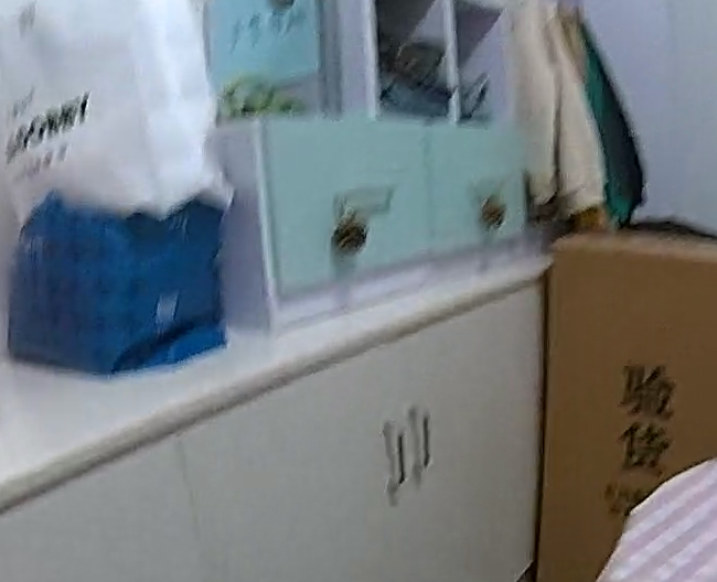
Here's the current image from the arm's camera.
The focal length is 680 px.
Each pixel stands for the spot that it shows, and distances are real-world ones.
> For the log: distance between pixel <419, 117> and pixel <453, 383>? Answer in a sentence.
Measured point to point, pixel <419, 117> and pixel <453, 383> are 46.3 cm apart.
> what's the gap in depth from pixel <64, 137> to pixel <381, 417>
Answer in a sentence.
The additional distance from the camera to pixel <381, 417>, beyond pixel <64, 137>, is 15.0 cm.
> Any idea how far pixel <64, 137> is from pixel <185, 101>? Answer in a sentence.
From pixel <64, 137> to pixel <185, 101> it is 15.4 cm.
